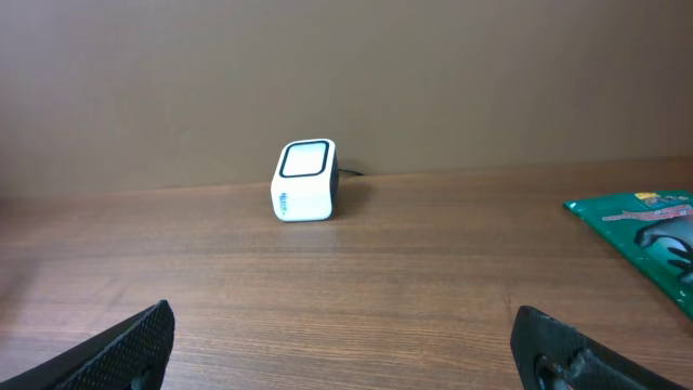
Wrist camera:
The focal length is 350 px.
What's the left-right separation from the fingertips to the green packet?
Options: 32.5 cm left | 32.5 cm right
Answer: 32.5 cm right
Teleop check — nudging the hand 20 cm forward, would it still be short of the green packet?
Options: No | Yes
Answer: Yes
